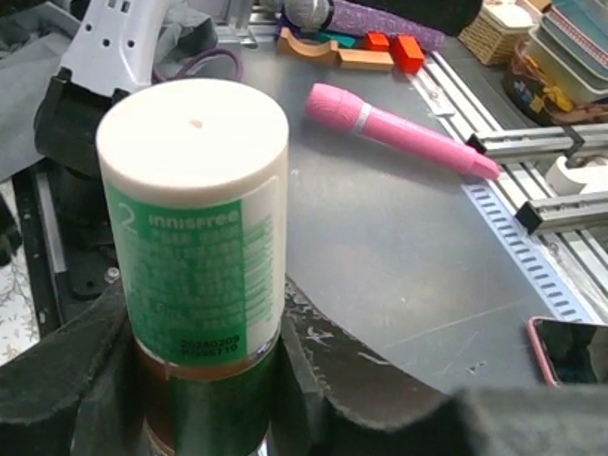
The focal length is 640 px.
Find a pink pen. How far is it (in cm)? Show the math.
Location: (337, 108)
Opposite edges: (309, 95), (491, 178)
Apparent size = sqrt((491 - 309)^2 + (178 - 95)^2) = 200 px
Actual size ≈ 22.8 cm
Distance from the camera = focal length * actual size / apparent size = 640 * 22.8 / 200 = 73.0 cm
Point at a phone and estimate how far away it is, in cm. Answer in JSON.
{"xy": [592, 353], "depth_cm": 59.9}
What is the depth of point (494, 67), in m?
2.505
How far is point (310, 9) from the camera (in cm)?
83.8
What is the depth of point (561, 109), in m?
2.261
